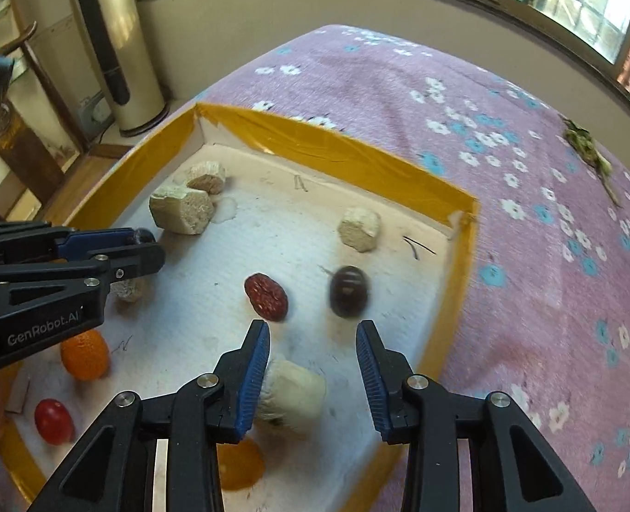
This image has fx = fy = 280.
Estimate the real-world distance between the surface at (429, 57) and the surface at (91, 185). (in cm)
82.4
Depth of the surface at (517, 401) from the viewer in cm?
12.4
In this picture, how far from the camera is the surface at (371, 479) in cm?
9.1
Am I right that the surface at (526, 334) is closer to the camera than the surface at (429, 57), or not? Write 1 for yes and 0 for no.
1
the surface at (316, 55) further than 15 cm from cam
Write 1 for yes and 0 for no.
1
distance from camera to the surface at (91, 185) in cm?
56.8
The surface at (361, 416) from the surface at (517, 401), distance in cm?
10.2
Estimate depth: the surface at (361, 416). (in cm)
12.8
